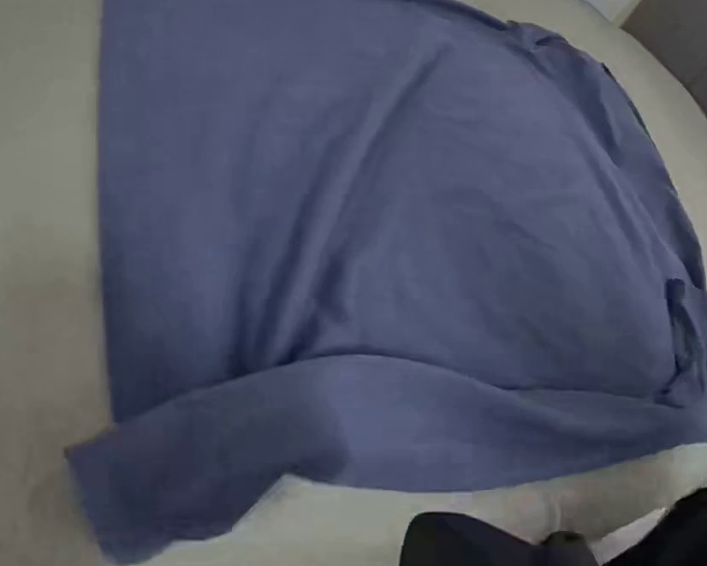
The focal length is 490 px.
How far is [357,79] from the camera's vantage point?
1.081 ft

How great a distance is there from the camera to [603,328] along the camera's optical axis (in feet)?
1.11

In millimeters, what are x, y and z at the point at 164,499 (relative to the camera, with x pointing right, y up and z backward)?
(-65, -80, -155)

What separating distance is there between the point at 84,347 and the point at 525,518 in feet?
0.78

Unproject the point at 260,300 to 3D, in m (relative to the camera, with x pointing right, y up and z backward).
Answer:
(-0.040, -0.008, -0.210)

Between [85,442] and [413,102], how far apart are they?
1.025ft

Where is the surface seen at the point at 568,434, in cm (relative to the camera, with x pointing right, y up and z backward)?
(13.0, -8.3, -26.4)

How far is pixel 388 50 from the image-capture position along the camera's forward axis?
0.38 meters

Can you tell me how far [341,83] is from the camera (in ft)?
1.04

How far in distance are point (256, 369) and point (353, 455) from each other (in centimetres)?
5.5

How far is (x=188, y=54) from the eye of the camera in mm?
264

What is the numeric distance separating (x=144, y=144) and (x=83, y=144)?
30 mm

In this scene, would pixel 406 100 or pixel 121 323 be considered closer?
pixel 121 323

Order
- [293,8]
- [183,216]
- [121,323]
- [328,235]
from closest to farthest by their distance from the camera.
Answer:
[121,323], [183,216], [328,235], [293,8]

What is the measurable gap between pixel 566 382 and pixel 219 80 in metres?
0.28

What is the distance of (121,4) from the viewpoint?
26.2cm

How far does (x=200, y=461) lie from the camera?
0.17 metres

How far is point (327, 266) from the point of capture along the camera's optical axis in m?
0.24

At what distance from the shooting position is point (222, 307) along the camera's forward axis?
19.9 centimetres

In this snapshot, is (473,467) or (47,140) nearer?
(47,140)

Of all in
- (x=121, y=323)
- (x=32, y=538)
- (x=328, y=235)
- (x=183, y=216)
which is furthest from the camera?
(x=328, y=235)

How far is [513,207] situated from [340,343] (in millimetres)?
196

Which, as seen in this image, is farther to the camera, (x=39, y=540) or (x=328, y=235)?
(x=328, y=235)
